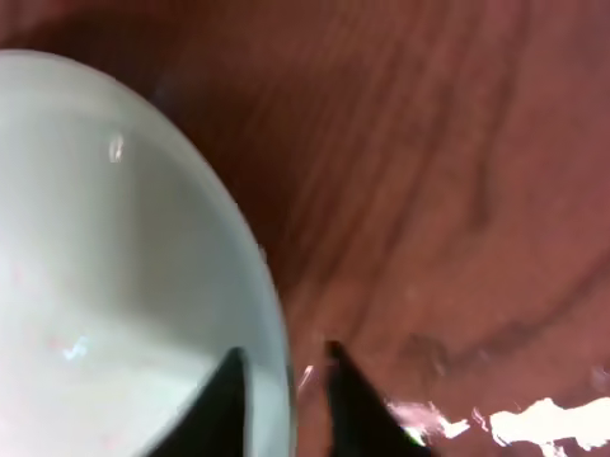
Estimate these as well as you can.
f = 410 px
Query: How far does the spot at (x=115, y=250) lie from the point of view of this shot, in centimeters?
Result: 15.1
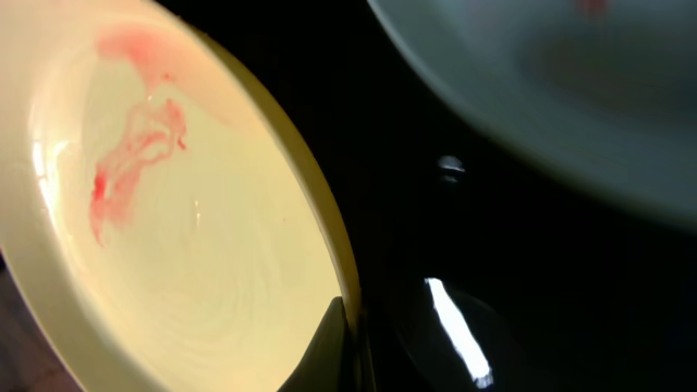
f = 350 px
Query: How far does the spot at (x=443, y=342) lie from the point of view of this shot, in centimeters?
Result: 11.4
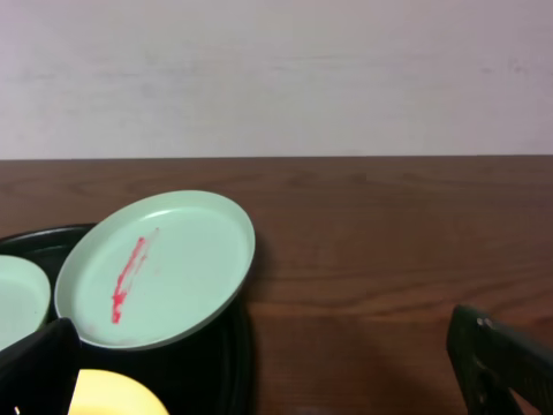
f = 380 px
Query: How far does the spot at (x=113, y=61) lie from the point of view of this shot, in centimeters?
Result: 53.7
